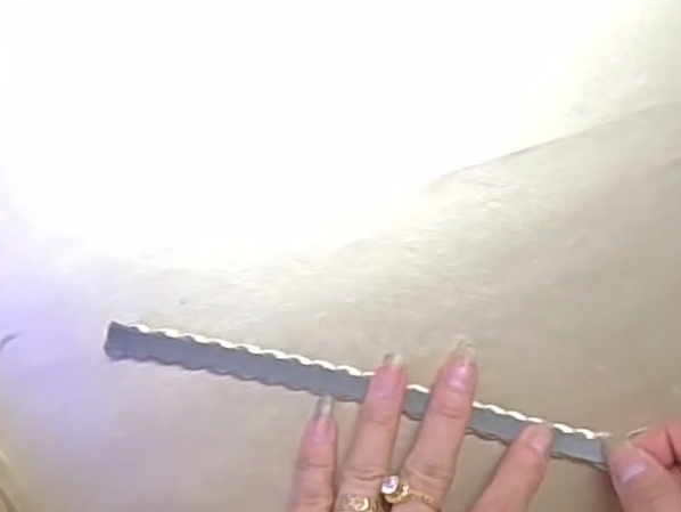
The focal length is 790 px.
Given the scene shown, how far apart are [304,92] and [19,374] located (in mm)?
142

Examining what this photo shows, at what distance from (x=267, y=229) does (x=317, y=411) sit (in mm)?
68

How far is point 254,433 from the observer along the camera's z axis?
284mm

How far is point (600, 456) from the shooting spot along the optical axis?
0.944ft

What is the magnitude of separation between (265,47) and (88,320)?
4.54 inches

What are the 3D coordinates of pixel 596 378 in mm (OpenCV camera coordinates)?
(99, 48, 297)

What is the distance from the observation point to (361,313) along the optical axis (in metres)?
0.290

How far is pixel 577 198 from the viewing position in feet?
0.984

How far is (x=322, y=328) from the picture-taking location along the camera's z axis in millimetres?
288

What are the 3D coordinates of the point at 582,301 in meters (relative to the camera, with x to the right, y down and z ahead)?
(0.092, 0.018, 0.298)

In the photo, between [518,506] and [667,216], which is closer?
[518,506]

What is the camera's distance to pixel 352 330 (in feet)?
0.949

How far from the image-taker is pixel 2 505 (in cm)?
27.1

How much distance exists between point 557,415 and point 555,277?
0.173 feet

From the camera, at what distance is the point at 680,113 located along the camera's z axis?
1.000ft

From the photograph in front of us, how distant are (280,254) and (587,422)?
5.26 inches

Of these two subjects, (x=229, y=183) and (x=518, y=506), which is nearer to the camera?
(x=518, y=506)

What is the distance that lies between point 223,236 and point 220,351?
41mm

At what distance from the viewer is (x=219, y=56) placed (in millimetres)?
296

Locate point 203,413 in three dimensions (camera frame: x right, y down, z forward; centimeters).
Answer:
(-5.0, 5.8, 28.3)
